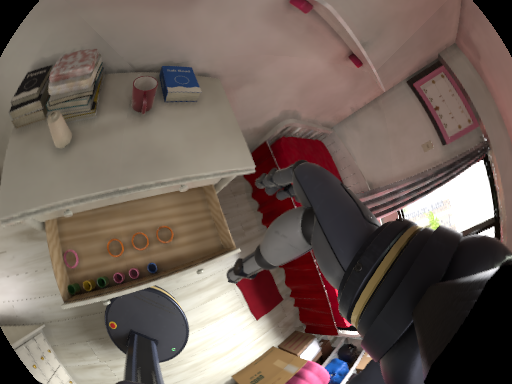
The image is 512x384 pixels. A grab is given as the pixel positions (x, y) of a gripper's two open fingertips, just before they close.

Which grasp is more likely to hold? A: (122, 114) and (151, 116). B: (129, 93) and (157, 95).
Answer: B

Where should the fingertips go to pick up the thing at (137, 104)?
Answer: [[128, 94], [155, 97]]

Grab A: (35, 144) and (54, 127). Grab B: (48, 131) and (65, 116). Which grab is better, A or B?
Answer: B

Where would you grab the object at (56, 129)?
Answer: [[47, 131], [66, 116]]

